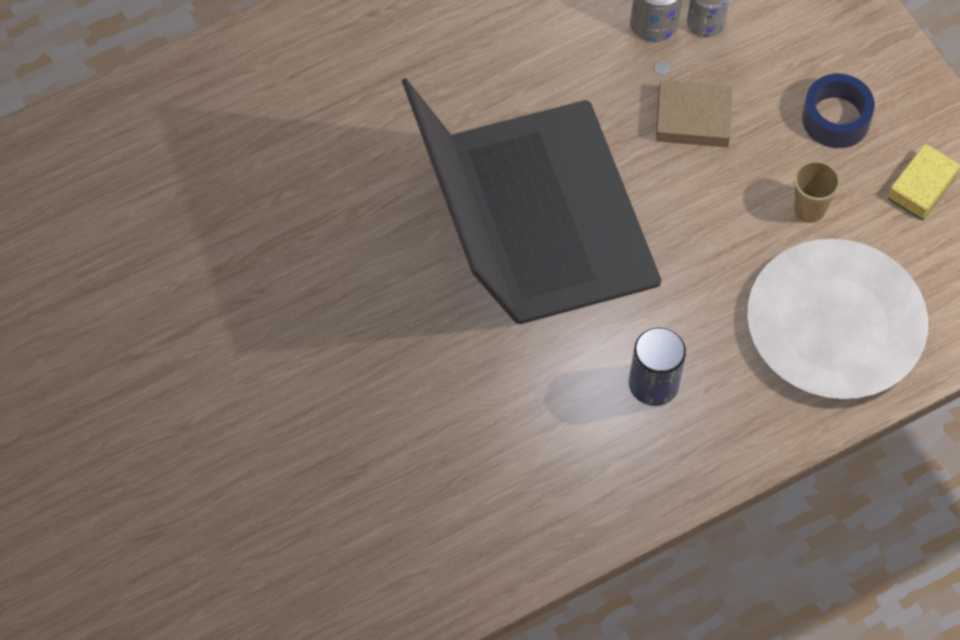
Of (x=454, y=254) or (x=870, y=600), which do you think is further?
(x=870, y=600)

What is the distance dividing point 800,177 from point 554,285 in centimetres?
40.0

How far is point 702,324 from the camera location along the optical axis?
4.389 metres

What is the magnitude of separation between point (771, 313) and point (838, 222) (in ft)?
0.638

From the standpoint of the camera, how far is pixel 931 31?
562.0 cm

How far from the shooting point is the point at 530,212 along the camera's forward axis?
445.4 centimetres

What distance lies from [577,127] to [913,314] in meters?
0.578

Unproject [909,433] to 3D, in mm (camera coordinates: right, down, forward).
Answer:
(746, 197, 5224)

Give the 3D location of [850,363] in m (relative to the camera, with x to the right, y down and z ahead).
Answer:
(0.537, 0.063, 4.362)

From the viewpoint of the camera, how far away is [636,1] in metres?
4.552

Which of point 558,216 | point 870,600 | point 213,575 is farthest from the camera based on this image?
point 870,600

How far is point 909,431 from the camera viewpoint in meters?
5.226

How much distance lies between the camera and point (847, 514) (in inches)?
202.66

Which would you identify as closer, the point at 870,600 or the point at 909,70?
the point at 909,70

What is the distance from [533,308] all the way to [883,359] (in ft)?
1.683

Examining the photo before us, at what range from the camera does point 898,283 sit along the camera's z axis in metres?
4.413

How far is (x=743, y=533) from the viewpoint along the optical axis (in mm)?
5124
